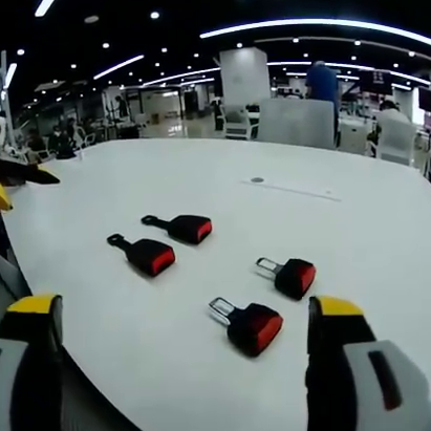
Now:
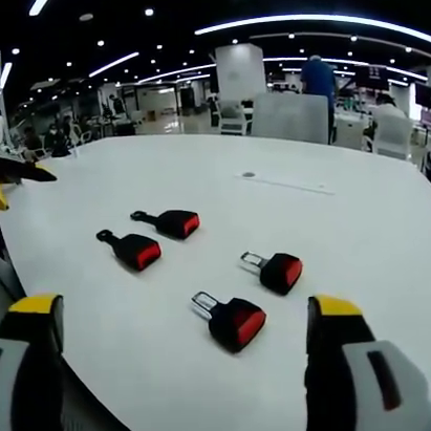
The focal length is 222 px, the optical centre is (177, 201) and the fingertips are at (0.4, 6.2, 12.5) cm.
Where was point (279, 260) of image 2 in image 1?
[293, 266]
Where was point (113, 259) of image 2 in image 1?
[126, 264]
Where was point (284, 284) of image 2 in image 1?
[299, 289]
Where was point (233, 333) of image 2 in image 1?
[252, 338]
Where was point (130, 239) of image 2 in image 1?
[143, 244]
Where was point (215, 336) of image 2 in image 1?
[233, 341]
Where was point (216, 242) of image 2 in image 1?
[229, 247]
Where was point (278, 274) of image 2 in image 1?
[293, 279]
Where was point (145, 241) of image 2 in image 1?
[159, 247]
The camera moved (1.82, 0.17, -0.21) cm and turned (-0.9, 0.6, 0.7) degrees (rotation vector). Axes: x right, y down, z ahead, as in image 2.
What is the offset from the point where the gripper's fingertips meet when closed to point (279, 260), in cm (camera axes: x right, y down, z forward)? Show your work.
Same point in image 1: (293, 266)
Lens distortion: too large to triangulate
Depth by eye ≈ 26.0 cm
Right of the camera ≈ 13.3 cm
Down from the camera ≈ 7.6 cm
Offset = (right, down, depth) − fingertips = (13.3, 7.6, 26.0) − (0.4, 6.2, 12.5) = (12.9, 1.4, 13.5) cm
Between the fingers? no
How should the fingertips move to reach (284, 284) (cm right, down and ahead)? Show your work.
Same point in image 1: (299, 289)
Lens distortion: too large to triangulate
Depth by eye ≈ 23.2 cm
Right of the camera ≈ 13.0 cm
Down from the camera ≈ 10.0 cm
Offset = (right, down, depth) − fingertips = (13.0, 10.0, 23.2) − (0.4, 6.2, 12.5) = (12.6, 3.8, 10.7) cm
Between the fingers? no
